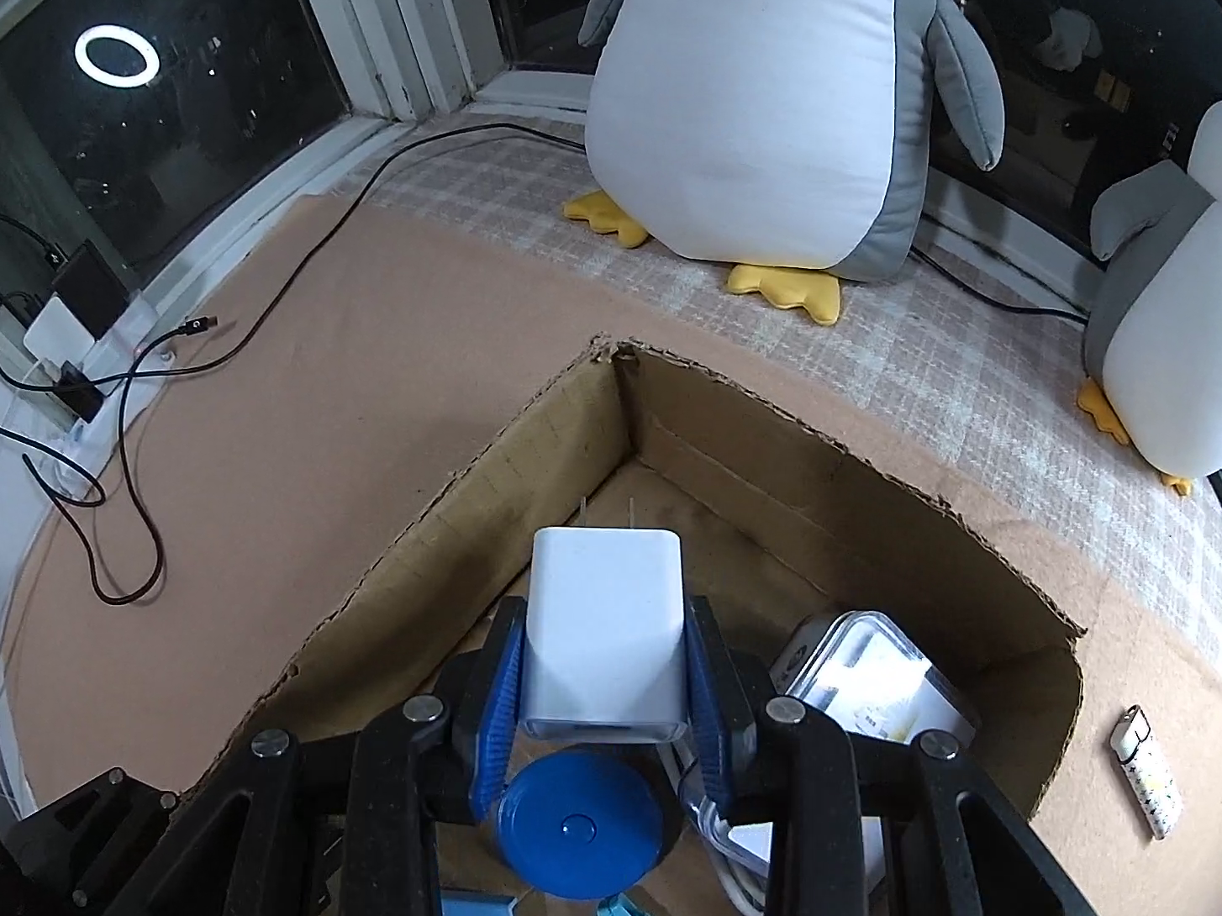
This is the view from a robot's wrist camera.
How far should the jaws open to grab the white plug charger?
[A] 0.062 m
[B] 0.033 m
B
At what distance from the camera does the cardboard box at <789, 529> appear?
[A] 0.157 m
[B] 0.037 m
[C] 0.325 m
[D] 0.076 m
A
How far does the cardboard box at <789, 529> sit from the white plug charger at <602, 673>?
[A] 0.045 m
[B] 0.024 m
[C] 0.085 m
C
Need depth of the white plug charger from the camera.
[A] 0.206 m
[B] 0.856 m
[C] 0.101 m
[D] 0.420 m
C
